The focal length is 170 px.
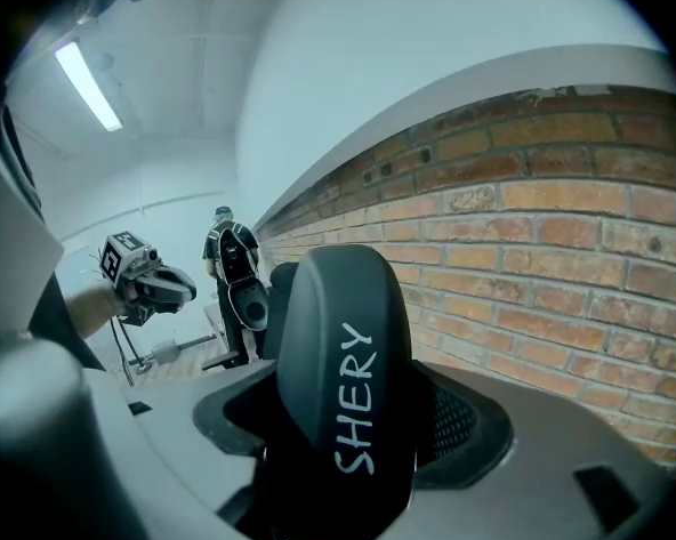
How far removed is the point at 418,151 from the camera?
34.3 cm

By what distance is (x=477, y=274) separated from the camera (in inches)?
11.85

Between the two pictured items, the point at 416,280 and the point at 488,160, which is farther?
the point at 416,280

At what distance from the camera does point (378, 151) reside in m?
0.436

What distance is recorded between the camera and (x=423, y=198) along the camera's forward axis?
37.1 centimetres

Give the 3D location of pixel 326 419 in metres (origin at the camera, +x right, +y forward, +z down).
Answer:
(-0.007, 0.070, 0.075)

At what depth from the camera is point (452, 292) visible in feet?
1.167

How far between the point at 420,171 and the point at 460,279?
26.7 cm

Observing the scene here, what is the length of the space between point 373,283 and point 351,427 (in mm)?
78

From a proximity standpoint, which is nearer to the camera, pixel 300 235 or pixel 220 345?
pixel 300 235

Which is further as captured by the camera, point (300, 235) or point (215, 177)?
point (215, 177)

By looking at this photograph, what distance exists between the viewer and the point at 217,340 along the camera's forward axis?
2.255 metres

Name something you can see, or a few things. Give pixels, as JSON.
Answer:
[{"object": "glasses case", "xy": [344, 396]}]

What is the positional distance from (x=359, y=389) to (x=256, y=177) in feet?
4.701

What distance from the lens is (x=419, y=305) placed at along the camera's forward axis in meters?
0.443

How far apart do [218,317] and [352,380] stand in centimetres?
201.0

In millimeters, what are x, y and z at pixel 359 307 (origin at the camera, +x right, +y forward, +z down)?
(11, 90, 20)

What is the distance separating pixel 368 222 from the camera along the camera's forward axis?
0.544 m
